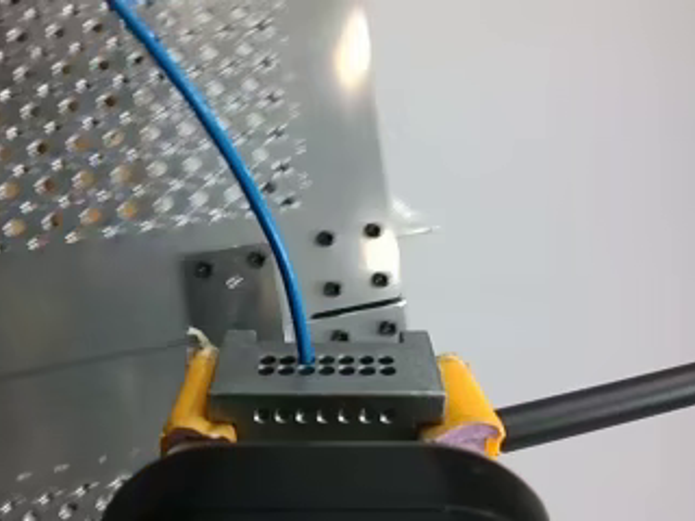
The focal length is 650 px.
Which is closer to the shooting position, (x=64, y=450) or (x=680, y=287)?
(x=64, y=450)

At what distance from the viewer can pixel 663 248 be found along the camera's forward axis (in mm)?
471

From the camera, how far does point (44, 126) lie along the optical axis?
1.155 feet

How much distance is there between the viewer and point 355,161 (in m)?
0.39

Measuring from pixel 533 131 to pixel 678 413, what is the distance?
0.23 meters

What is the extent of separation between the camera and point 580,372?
0.47 meters

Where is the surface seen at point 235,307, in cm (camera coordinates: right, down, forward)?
(-6.4, 2.7, 37.2)

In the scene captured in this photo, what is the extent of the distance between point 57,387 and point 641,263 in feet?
1.27

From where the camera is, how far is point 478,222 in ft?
1.44

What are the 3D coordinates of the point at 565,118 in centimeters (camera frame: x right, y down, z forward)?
(14.4, -9.4, 44.4)

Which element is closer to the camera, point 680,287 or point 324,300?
point 324,300

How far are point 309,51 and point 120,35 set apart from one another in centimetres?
10.6

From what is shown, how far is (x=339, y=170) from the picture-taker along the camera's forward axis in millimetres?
390

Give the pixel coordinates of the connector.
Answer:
(326, 385)

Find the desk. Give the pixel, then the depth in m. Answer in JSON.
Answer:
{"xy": [348, 66], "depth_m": 0.390}

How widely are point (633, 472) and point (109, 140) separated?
41.1 cm

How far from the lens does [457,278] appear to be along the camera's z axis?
1.439 ft

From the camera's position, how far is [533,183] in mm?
443

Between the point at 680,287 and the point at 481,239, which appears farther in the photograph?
the point at 680,287
